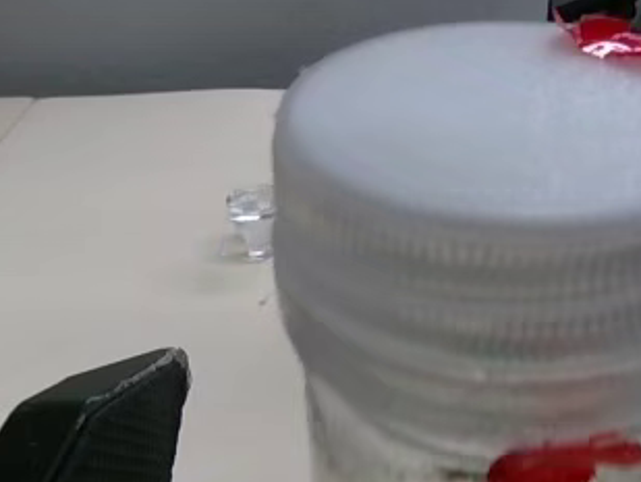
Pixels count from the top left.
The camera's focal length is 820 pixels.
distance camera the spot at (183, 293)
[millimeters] 387 millimeters
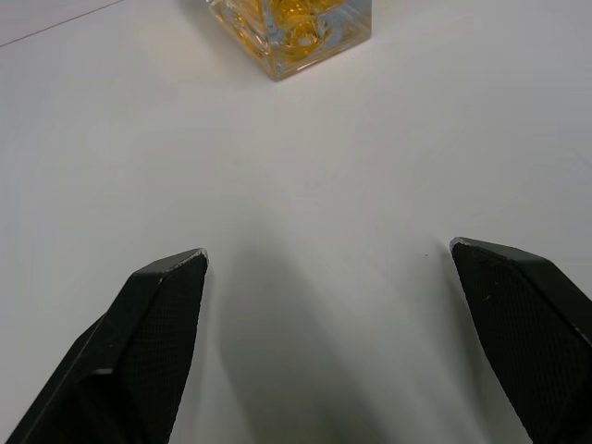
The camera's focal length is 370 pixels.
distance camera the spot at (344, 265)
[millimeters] 105 millimeters
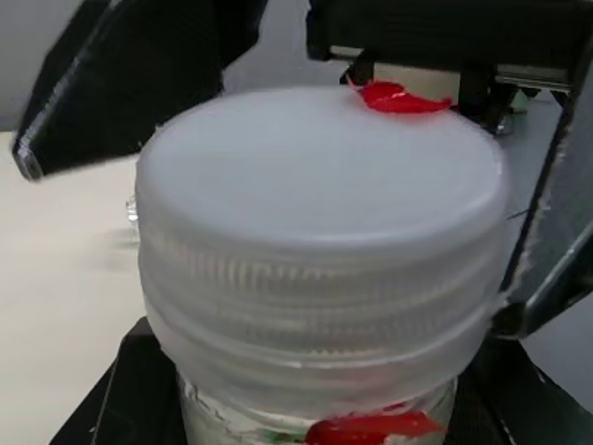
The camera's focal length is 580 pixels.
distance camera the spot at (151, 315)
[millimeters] 59 millimeters
